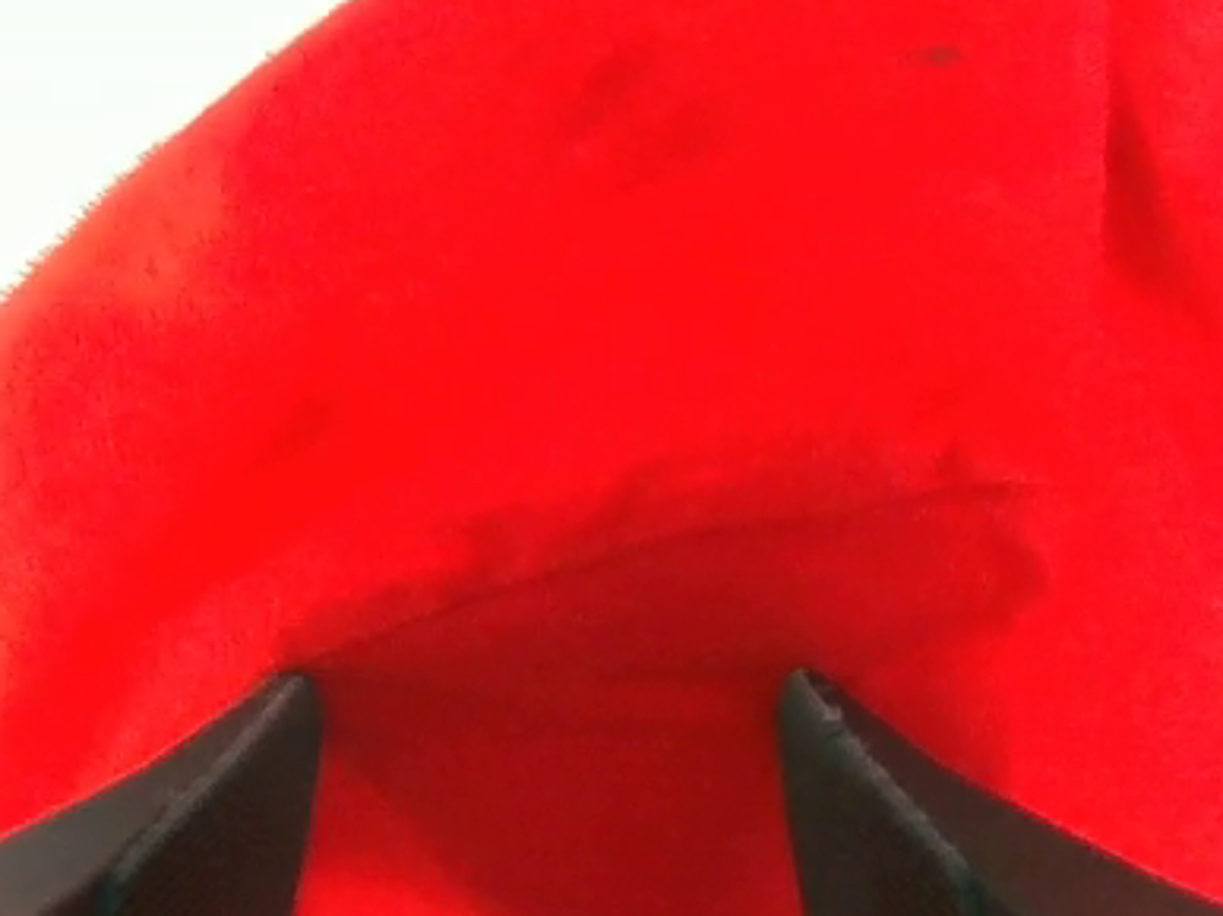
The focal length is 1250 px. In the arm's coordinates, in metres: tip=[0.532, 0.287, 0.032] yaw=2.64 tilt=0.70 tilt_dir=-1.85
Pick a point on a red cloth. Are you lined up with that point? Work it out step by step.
Red cloth: pixel (940, 235)
Where the gripper would land if it went straight down: (545, 694)
Error right in the image ≈ 0.043 m
Error up in the image ≈ 0.053 m
Image right, in the arm's axes = (cos(yaw), sin(yaw)) = (cos(2.64), sin(2.64)) = (-0.877, 0.481)
Image up, in the arm's axes = (-sin(yaw), cos(yaw)) = (-0.481, -0.877)
Move = error right × image right + error up × image up = 0.043 × (-0.877, 0.481) + 0.053 × (-0.481, -0.877) = (-0.063, -0.026) m
New position = tip + move = (0.532, 0.287) + (-0.063, -0.026) = (0.469, 0.261) m
Length of the move = √((-0.063)² + (-0.026)²) = 0.068 m
Lined up (within 0.02 m)? 0.068 ≥ 0.02, so no
